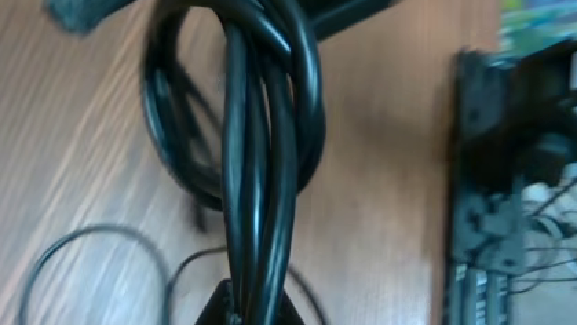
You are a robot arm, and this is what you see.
[request] Range to pixel x=554, y=238? Report lengths in inches. Format: JSON
[reply] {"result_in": 53.8}
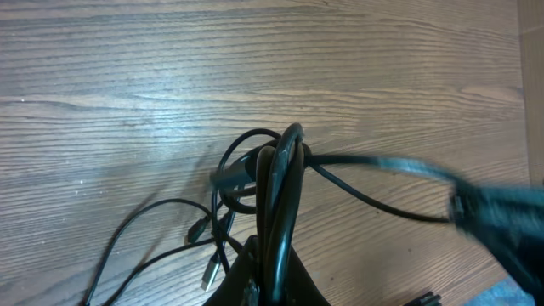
[request] Range to pixel x=384, y=156? Report lengths in inches. Format: JSON
[reply] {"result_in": 17.5}
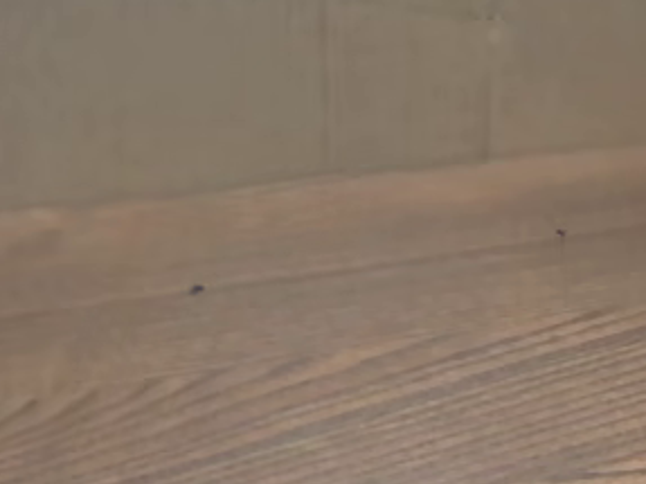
[request] Range to pixel x=280, y=64? Report lengths in inches. Format: JSON
[reply] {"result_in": 23.5}
